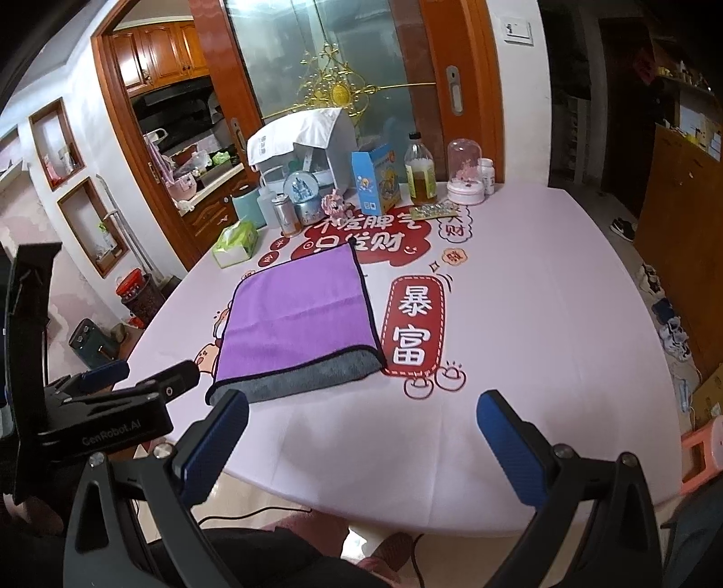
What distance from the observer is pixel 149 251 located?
1428 mm

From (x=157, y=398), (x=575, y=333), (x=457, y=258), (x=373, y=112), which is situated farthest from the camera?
(x=373, y=112)

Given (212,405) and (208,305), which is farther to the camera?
(208,305)

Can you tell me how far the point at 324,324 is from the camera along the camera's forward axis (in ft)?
1.524

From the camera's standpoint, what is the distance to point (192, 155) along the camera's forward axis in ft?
4.777

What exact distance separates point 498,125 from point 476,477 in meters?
0.871

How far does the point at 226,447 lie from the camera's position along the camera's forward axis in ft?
0.298

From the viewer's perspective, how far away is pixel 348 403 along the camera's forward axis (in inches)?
14.25

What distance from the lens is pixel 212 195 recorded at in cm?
156.4

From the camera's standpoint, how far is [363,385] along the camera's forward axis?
14.83 inches

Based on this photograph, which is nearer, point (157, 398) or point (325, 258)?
point (157, 398)

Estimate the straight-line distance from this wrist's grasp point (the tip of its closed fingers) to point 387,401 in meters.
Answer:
0.240

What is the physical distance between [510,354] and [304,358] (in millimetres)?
311

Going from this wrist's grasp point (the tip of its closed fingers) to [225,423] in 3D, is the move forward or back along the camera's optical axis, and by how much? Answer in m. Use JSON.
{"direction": "back", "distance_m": 0.036}

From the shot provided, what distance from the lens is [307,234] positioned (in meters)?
0.709

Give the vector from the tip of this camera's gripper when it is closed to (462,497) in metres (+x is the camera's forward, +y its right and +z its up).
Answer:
(0.116, 0.111, -0.173)

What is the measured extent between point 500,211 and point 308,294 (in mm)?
525

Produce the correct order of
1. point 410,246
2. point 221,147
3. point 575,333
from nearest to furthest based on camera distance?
point 575,333
point 410,246
point 221,147

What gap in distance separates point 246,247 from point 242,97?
601 millimetres

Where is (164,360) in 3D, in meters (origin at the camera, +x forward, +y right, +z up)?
(0.495, -0.442, -0.109)

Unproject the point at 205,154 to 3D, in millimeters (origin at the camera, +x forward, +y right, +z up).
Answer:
(1533, -1145, 1139)

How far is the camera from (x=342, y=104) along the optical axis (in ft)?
2.303

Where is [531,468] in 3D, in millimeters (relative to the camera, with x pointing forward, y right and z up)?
(68, 56, -52)

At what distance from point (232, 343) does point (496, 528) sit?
509 mm

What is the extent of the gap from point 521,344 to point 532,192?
590mm

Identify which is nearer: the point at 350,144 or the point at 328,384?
the point at 328,384

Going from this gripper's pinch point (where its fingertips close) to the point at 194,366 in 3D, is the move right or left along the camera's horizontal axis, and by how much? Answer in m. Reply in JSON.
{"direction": "left", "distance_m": 0.117}
